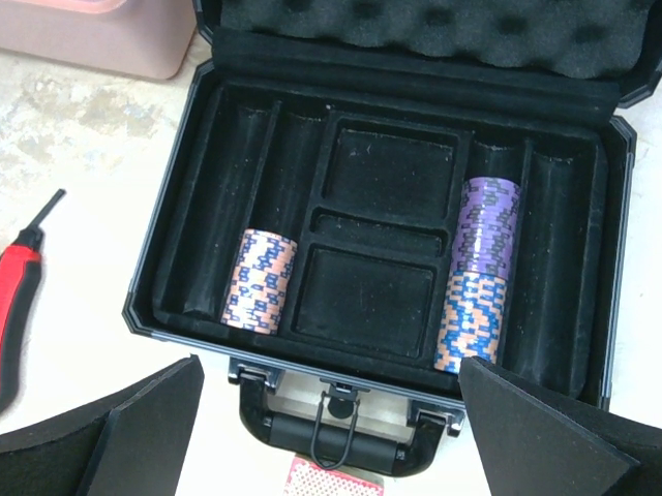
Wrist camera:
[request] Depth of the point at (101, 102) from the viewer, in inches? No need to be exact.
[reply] 16 inches
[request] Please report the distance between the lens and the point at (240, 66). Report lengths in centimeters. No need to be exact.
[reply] 34 centimeters
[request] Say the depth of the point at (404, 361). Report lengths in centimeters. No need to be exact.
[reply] 31 centimeters
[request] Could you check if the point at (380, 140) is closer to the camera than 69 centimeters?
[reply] yep
